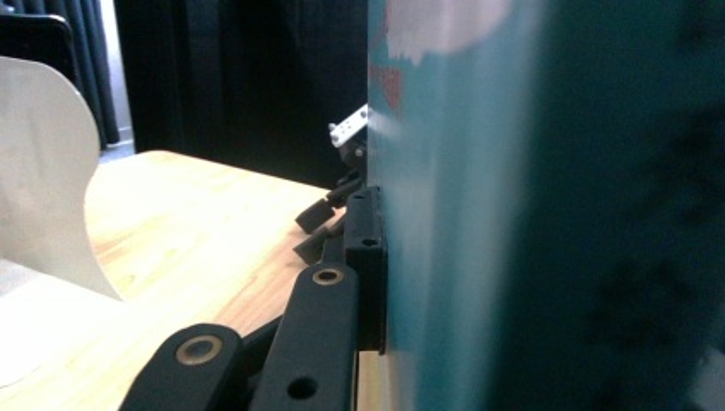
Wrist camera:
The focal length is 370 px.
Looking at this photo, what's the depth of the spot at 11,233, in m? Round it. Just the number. 0.30
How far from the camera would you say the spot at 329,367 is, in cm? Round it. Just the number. 6
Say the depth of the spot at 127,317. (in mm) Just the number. 277
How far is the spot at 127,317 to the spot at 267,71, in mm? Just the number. 1206
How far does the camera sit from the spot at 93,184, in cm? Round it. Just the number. 48
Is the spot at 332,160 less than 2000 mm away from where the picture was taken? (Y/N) Y.
